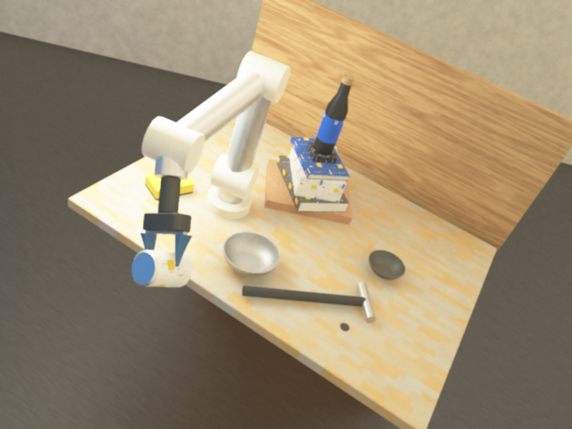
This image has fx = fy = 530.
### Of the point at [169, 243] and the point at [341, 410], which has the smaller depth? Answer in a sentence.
In this photo, of the point at [169, 243] and the point at [341, 410], the one closer to the camera is the point at [169, 243].

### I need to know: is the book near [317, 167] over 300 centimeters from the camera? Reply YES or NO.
NO

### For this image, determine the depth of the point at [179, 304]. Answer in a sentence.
In camera coordinates, the point at [179, 304] has a depth of 238 centimeters.

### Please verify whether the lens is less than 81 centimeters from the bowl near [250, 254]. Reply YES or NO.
NO

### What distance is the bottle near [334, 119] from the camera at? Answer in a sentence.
From the lens, the bottle near [334, 119] is about 143 centimeters away.

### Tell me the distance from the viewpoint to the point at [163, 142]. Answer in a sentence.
Along the camera's viewing axis, the point at [163, 142] is 110 centimeters out.

